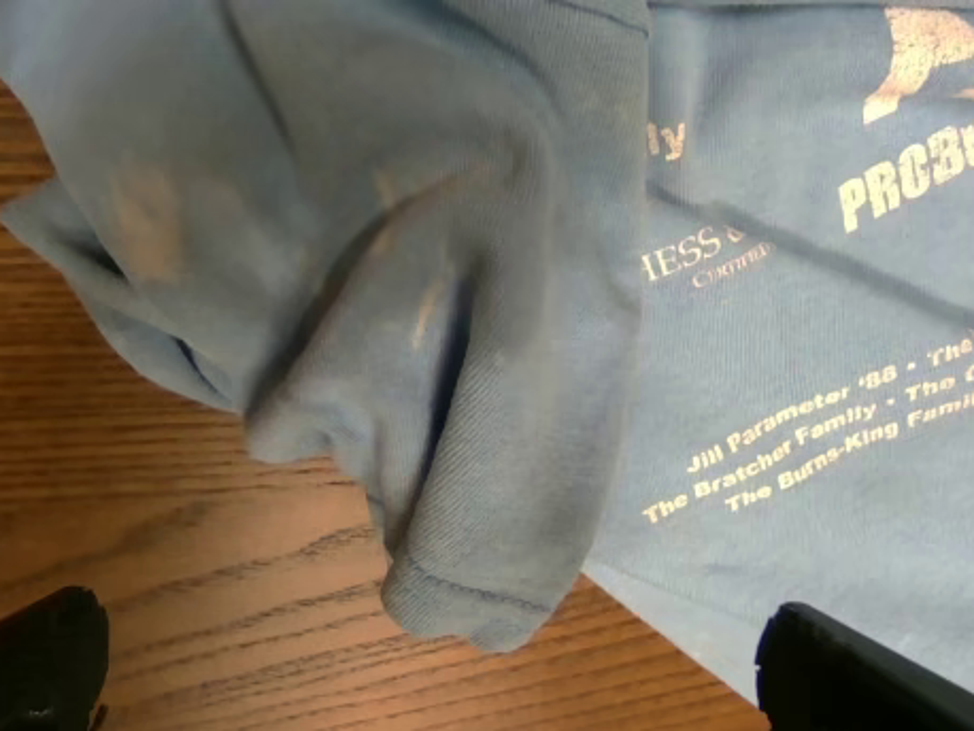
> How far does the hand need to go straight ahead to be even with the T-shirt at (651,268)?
Moving straight along its axis, the tool tip reaches the level of the T-shirt at (651,268) after 0.077 m.
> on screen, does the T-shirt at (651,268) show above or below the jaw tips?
The T-shirt at (651,268) appears above the jaw tips in the picture.
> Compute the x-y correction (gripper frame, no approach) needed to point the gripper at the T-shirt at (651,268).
To point right at the T-shirt at (651,268), I need to shift 0.048 m to the right and 0.028 m up.
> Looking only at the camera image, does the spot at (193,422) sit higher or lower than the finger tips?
The spot at (193,422) is higher in the camera image.
